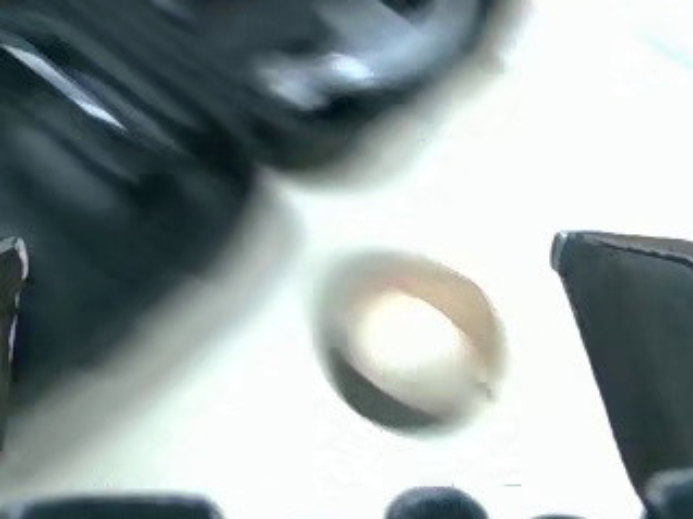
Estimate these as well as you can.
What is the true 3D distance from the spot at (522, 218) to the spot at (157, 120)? about 12.6 centimetres
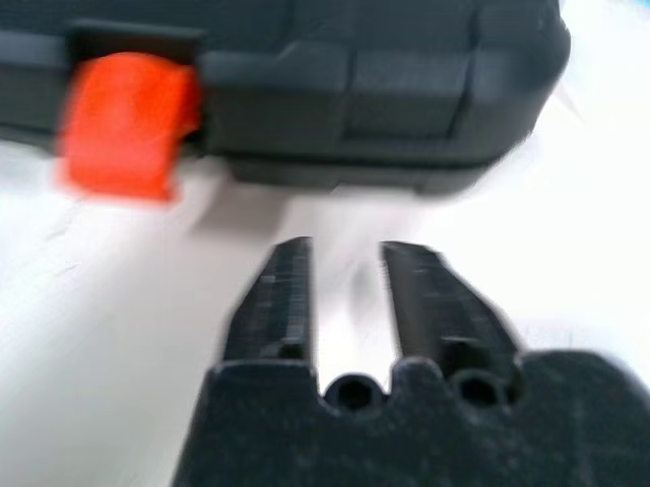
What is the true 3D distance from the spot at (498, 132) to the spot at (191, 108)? about 9.1 centimetres
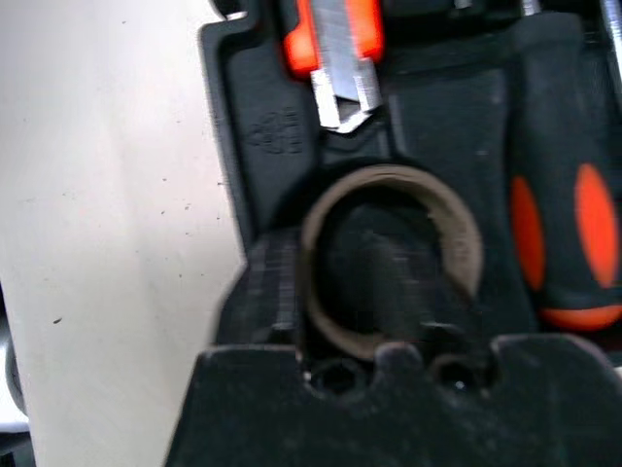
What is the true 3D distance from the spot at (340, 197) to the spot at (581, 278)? about 6.4 centimetres
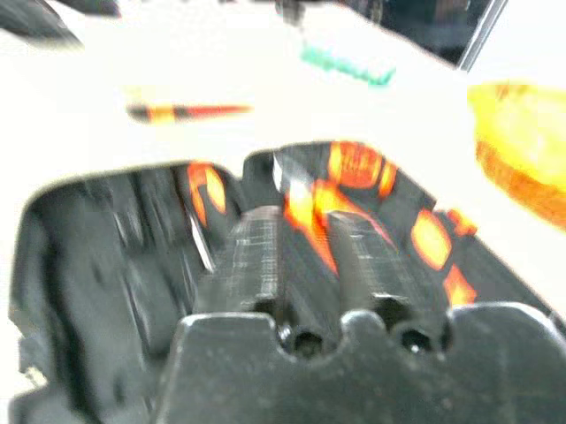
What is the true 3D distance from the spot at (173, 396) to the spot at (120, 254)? about 17.4 centimetres
